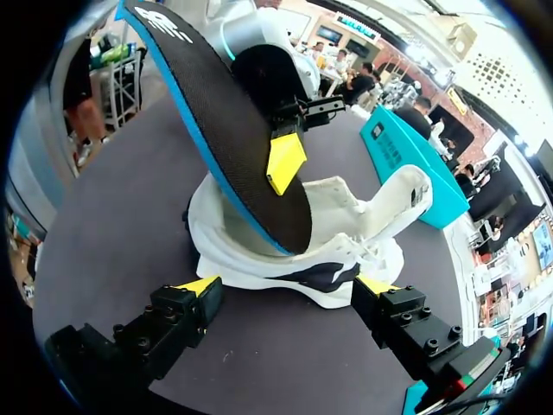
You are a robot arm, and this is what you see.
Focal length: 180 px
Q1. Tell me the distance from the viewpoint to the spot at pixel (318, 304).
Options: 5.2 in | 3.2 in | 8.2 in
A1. 8.2 in

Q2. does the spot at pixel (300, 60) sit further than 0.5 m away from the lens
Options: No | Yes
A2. No

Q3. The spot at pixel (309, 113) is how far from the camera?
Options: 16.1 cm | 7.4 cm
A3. 16.1 cm

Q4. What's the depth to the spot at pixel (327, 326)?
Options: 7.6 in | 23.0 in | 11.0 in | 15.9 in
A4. 7.6 in

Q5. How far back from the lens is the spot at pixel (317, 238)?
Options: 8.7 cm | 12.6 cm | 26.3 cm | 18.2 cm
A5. 18.2 cm

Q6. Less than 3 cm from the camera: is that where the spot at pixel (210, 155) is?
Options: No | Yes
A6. No

